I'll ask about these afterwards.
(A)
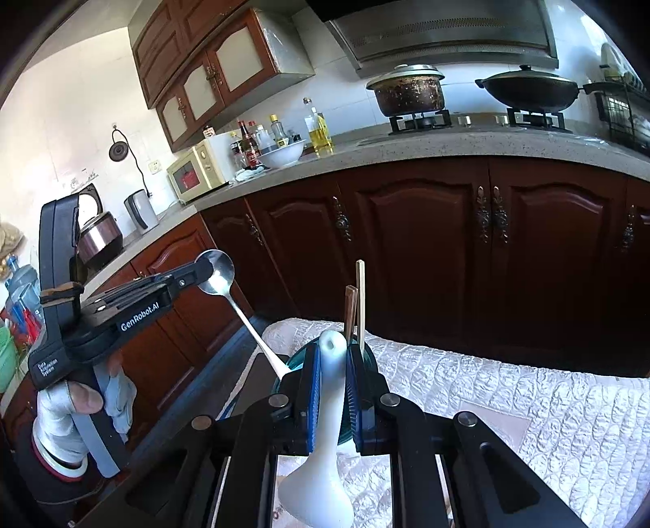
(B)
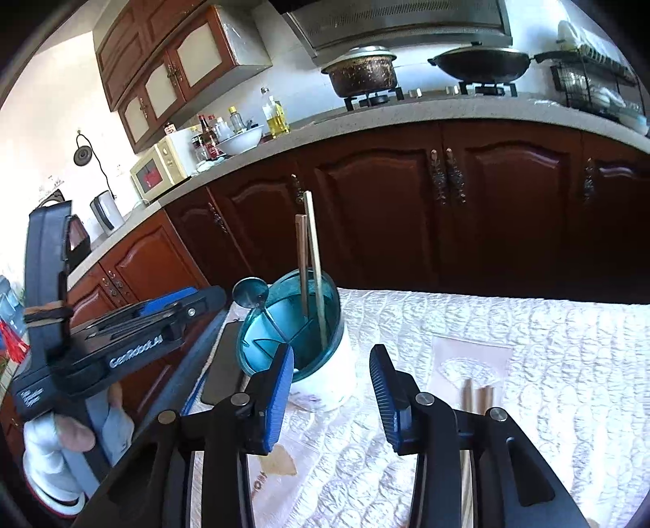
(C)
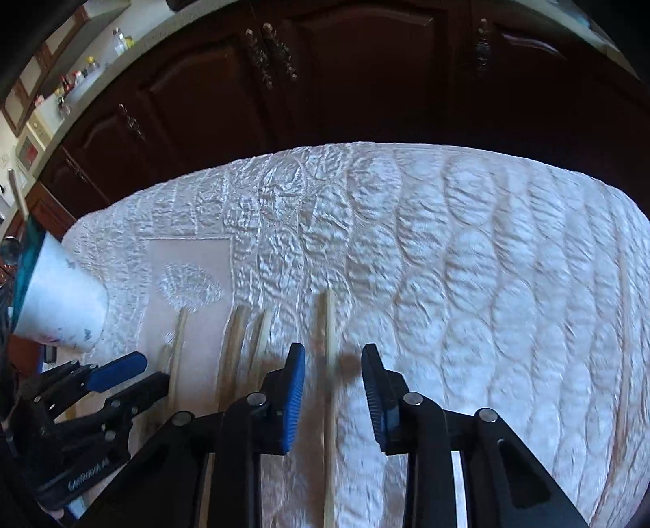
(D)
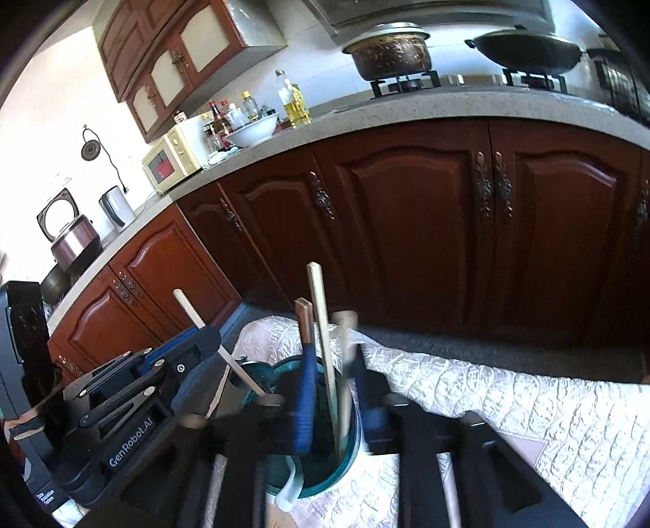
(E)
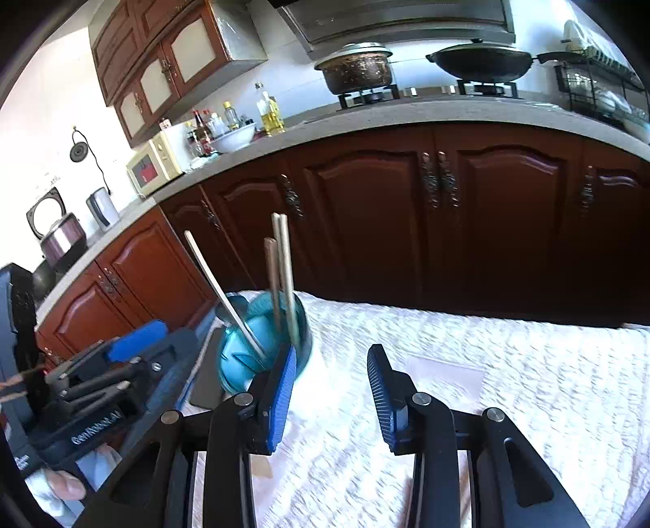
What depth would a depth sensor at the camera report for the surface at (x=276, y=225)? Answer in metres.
0.232
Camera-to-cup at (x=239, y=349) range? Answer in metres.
0.288
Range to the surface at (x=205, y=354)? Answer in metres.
0.416
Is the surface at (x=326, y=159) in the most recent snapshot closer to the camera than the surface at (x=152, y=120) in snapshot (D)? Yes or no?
yes
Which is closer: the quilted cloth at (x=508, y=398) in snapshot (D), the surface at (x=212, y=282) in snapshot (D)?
quilted cloth at (x=508, y=398) in snapshot (D)
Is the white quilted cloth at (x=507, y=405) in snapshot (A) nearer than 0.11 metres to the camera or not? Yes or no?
no
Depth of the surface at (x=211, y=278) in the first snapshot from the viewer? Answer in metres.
0.214
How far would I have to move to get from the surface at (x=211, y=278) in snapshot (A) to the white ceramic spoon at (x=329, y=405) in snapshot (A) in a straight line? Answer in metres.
0.161
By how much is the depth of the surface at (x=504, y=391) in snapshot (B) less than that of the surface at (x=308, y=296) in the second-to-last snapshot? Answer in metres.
0.801
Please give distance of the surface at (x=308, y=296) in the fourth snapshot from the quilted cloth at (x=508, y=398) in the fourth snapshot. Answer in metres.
0.876
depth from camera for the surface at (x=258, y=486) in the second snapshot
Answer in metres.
0.220
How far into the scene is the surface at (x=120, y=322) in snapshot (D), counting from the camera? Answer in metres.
0.794
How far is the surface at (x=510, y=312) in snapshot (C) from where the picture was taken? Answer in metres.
0.112
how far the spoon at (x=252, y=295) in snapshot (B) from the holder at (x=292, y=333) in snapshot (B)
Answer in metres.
0.069
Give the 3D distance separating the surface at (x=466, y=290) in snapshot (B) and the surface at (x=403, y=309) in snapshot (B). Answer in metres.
0.544
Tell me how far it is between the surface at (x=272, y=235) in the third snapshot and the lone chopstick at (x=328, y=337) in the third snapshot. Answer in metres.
0.070
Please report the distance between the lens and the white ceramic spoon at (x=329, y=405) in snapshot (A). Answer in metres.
0.114
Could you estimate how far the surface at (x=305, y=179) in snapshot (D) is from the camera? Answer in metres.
0.606
